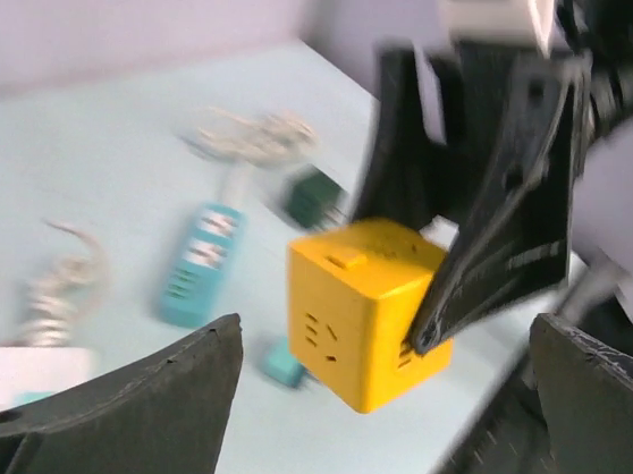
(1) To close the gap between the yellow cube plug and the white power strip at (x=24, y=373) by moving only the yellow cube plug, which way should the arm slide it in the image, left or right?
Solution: Left.
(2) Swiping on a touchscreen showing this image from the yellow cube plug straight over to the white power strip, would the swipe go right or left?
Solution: Left.
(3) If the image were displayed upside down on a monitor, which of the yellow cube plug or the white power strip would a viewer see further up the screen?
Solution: The white power strip.
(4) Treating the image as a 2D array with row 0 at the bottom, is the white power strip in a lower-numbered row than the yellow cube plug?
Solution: Yes.
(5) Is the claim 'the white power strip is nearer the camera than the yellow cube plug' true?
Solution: No.
